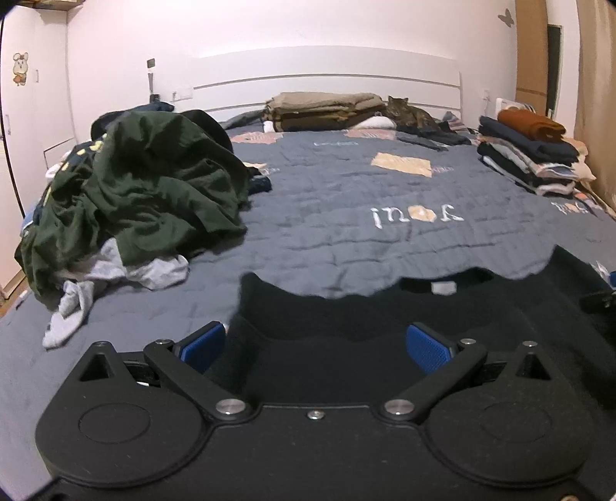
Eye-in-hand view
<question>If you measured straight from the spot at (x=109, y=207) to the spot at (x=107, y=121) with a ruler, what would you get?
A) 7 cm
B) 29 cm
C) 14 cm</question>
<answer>B</answer>
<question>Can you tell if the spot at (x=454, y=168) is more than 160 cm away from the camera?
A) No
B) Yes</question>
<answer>A</answer>
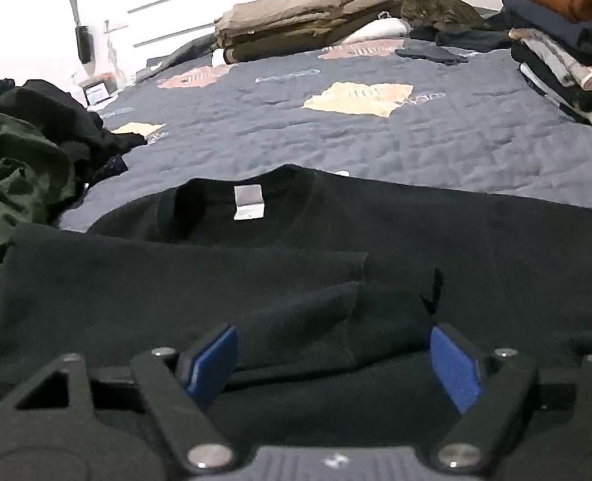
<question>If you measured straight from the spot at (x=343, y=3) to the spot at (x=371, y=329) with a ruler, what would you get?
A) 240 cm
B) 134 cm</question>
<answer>B</answer>
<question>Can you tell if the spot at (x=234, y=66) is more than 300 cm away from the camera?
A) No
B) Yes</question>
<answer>A</answer>
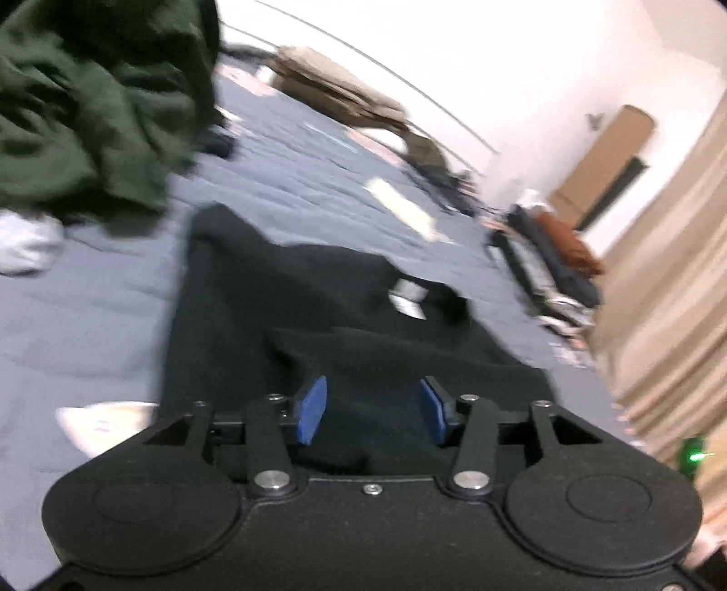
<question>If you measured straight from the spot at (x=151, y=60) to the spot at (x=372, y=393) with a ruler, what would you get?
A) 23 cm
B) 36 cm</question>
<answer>B</answer>
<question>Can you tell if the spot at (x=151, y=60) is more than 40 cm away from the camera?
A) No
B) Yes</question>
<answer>A</answer>
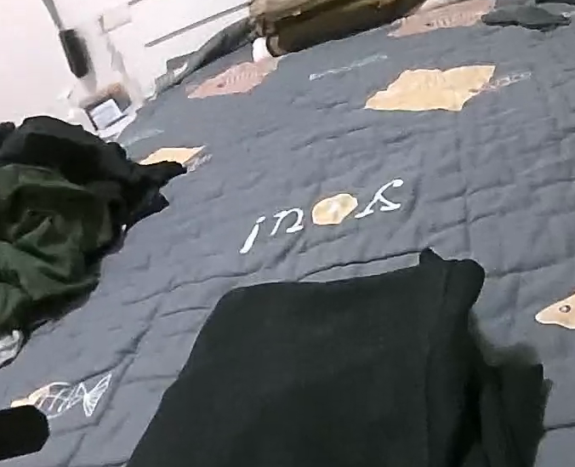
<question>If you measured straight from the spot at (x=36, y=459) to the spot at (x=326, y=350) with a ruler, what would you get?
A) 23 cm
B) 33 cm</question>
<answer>B</answer>
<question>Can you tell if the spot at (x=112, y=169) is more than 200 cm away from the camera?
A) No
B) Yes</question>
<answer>A</answer>
